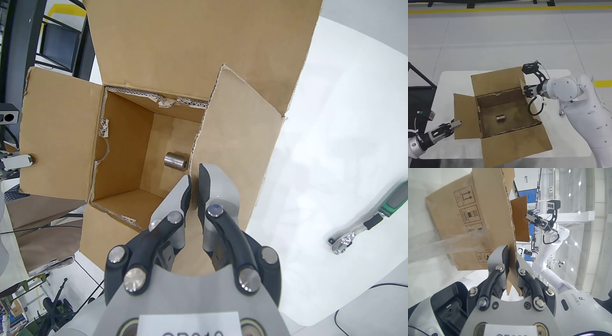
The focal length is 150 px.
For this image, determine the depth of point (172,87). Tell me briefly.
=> Approximately 219 millimeters.
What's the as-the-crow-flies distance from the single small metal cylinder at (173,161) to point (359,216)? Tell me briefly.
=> 397 millimeters
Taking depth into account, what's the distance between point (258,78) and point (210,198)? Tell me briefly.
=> About 156 millimeters apart.
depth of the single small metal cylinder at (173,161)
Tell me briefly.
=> 351 millimeters.
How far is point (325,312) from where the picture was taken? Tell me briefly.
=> It's roughly 331 millimeters from the lens.
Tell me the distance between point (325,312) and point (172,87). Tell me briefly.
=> It comes to 590 millimeters.
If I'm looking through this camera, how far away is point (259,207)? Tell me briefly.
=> Close to 360 millimeters.
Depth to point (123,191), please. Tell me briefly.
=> I'd estimate 382 millimeters.
